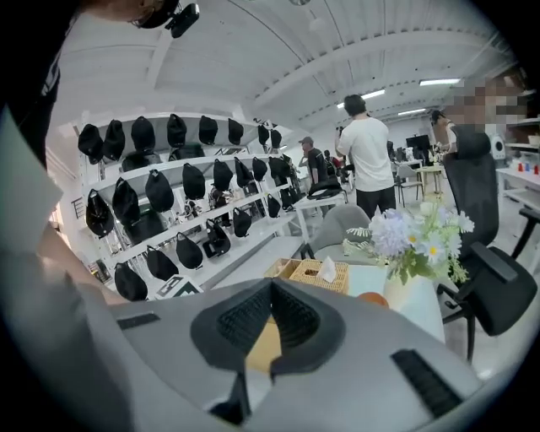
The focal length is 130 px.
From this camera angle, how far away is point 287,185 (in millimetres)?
1743

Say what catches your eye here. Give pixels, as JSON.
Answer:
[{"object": "tan container", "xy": [263, 347]}]

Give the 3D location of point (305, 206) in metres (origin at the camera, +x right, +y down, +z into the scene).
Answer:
(0.409, -0.121, 1.526)

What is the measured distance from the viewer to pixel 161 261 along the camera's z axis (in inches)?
21.28

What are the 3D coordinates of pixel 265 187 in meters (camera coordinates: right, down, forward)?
(-0.120, -0.490, 2.156)

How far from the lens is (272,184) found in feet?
7.345

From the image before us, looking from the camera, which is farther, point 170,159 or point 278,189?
point 278,189

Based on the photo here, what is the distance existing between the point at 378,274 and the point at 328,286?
0.234 meters

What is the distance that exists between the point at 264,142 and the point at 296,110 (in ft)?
8.840

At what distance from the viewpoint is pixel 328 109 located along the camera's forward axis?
3.035 metres

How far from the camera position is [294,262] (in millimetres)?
528

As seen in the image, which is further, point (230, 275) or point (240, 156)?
point (230, 275)

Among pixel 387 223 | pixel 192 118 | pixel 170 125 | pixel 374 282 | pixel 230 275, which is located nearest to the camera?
pixel 387 223

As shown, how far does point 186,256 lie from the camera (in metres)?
0.666

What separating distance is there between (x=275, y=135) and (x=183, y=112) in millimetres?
1126

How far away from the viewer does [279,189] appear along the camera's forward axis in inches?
61.89

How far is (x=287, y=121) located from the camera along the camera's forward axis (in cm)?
318.3

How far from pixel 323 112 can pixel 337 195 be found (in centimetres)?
371.0
